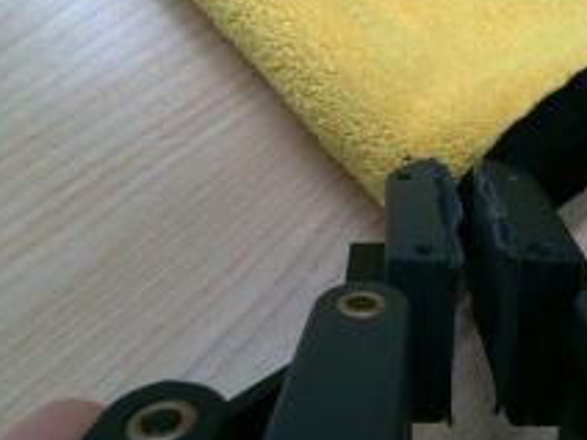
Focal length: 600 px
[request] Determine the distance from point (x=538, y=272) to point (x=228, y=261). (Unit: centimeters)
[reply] Approximately 6.9 cm.
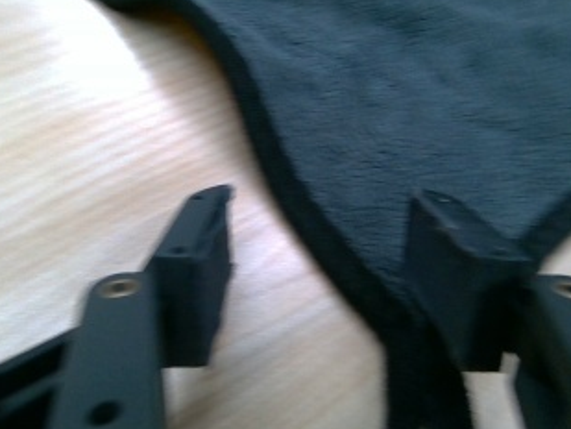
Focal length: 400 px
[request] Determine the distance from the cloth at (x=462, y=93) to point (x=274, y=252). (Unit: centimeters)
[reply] Approximately 9.5 cm.
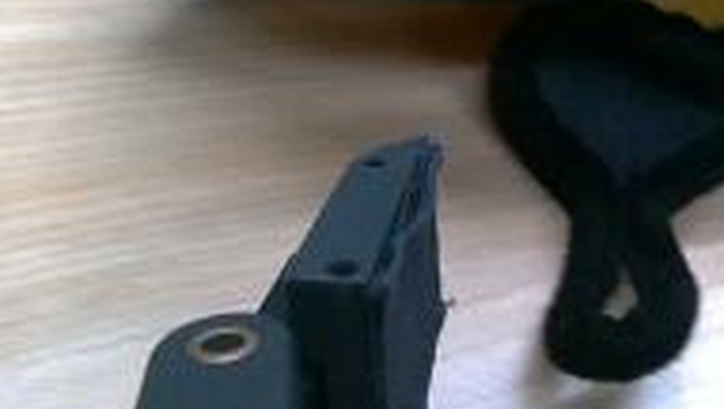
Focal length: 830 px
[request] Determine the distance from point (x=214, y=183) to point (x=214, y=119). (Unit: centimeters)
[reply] Approximately 1.5 cm.
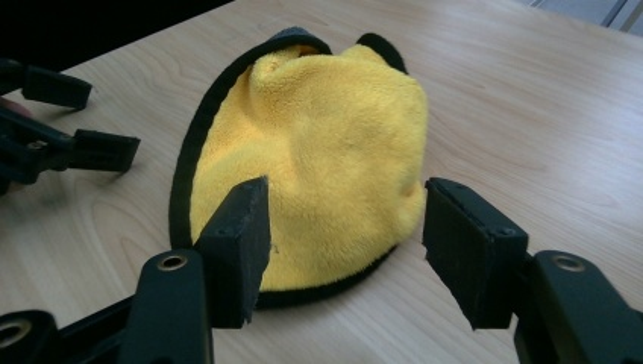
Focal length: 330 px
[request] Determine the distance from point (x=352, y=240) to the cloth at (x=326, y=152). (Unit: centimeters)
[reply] Approximately 4.7 cm.
